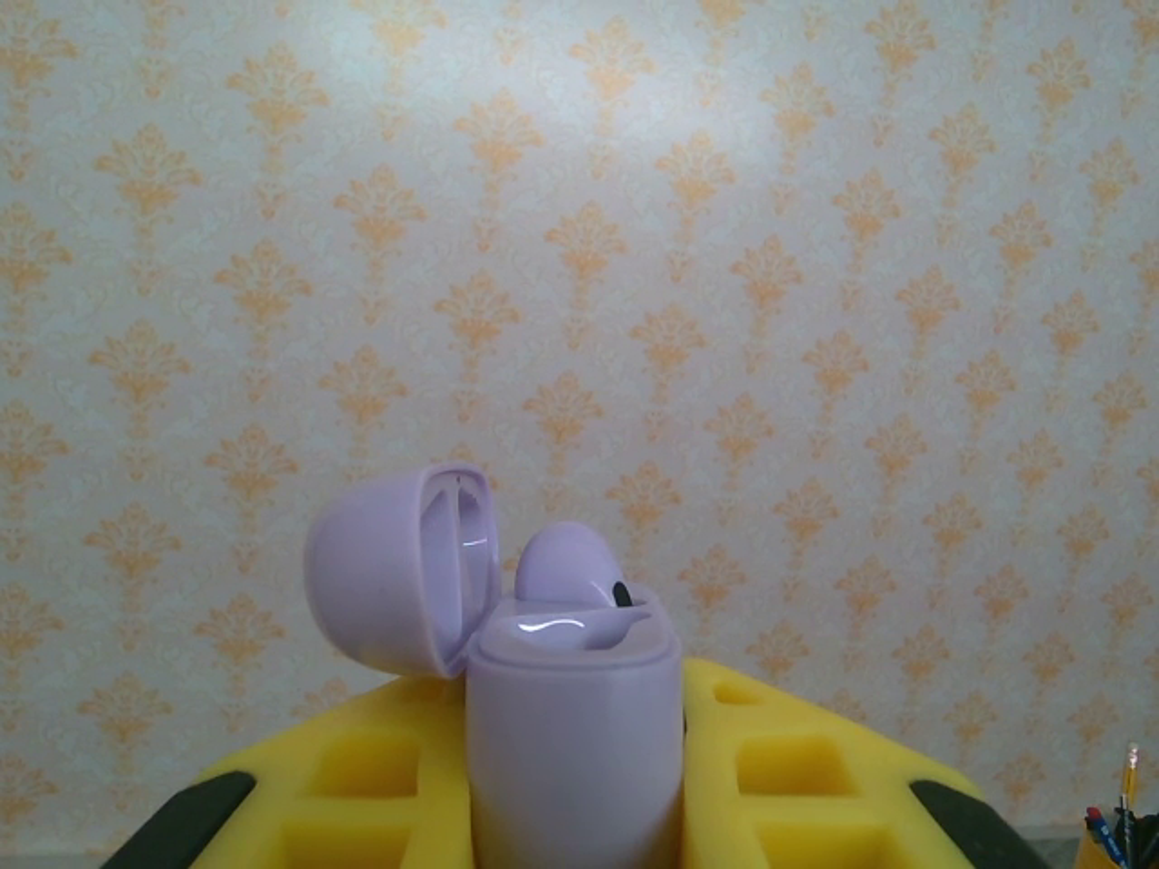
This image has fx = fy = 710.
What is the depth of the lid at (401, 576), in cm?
6.4
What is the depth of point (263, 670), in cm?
51.9
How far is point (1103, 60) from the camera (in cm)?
56.5
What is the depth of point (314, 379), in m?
0.49
